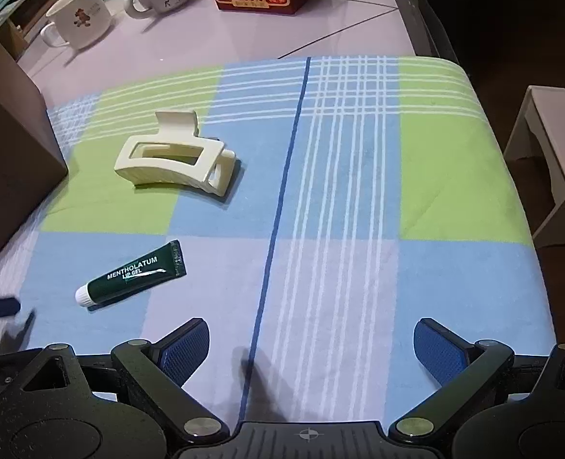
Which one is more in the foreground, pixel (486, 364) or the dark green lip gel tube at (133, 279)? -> pixel (486, 364)
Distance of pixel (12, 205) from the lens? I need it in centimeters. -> 27.0 centimeters
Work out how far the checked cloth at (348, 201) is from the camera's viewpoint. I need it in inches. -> 8.4 inches
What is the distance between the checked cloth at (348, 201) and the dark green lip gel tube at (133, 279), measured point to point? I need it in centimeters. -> 14.3 centimeters
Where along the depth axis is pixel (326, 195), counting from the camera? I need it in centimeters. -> 21.8 centimeters
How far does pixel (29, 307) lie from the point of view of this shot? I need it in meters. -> 0.241 meters
